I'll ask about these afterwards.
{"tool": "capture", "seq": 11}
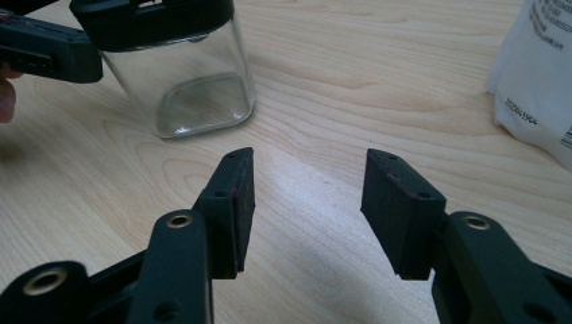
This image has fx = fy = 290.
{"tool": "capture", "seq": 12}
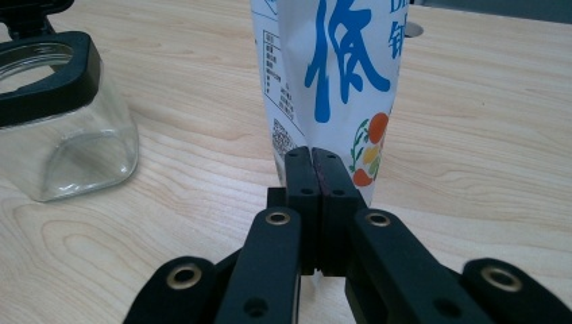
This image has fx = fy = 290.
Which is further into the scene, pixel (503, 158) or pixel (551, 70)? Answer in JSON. {"result": "pixel (551, 70)"}
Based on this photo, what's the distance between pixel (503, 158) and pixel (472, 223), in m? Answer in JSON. {"result_m": 0.069}
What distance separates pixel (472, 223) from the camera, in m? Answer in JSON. {"result_m": 0.178}
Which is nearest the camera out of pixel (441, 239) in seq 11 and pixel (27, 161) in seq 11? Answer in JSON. {"result": "pixel (441, 239) in seq 11"}
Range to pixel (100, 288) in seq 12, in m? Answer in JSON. {"result_m": 0.158}
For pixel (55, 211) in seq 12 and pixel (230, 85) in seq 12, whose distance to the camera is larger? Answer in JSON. {"result": "pixel (230, 85) in seq 12"}
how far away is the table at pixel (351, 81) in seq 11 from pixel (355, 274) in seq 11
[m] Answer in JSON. {"result_m": 0.137}
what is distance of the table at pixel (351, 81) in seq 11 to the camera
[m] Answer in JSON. {"result_m": 0.209}
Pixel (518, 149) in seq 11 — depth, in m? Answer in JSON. {"result_m": 0.154}
